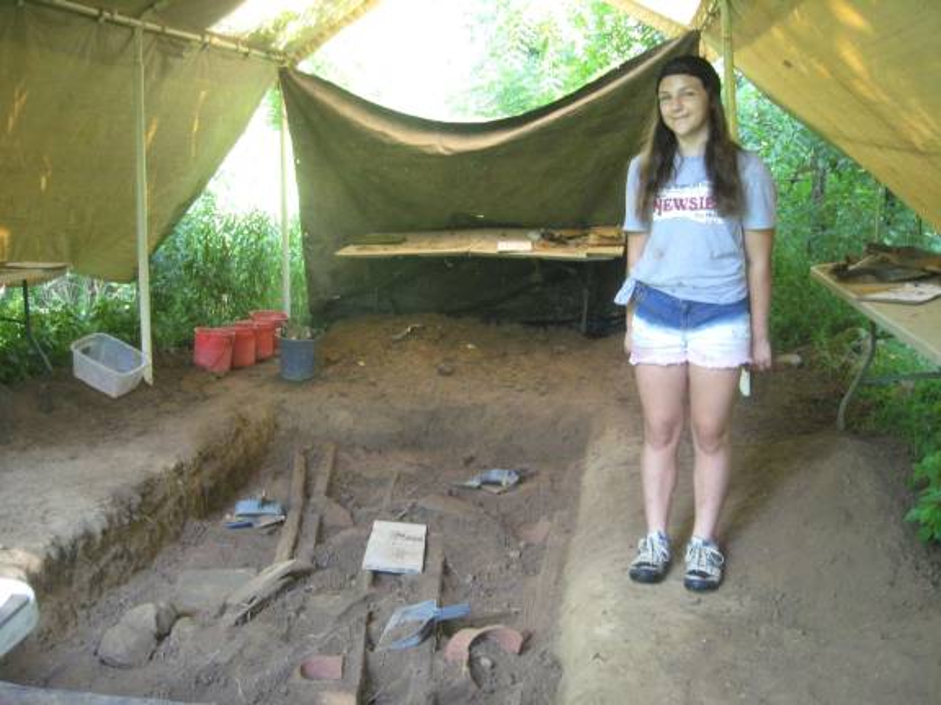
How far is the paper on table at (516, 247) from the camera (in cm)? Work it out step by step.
Edge pixels: (496, 246), (532, 246)
Actual span ≈ 26.7 cm
Span in pixels = 532 - 496 = 36 px
Focal length ≈ 900 px
Distance = focal length · actual span / span in pixels = 900 · 26.7 / 36 = 667.5 cm
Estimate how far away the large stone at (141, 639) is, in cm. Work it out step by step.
Edge pixels: (158, 602), (113, 667)
Actual span ≈ 30.4 cm
Span in pixels = √((158 - 113)² + (667 - 602)²) = 79 px
Distance = focal length · actual span / span in pixels = 900 · 30.4 / 79 = 346.3 cm
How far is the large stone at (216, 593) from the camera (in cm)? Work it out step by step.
Edge pixels: (176, 579), (253, 578)
Actual span ≈ 33.8 cm
Span in pixels = √((253 - 176)² + (579 - 578)²) = 77 px
Distance = focal length · actual span / span in pixels = 900 · 33.8 / 77 = 395.1 cm
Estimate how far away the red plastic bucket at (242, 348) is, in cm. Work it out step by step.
Edge pixels: (244, 323), (243, 368)
Actual span ≈ 32.1 cm
Span in pixels = √((244 - 243)² + (368 - 323)²) = 45 px
Distance = focal length · actual span / span in pixels = 900 · 32.1 / 45 = 642.0 cm
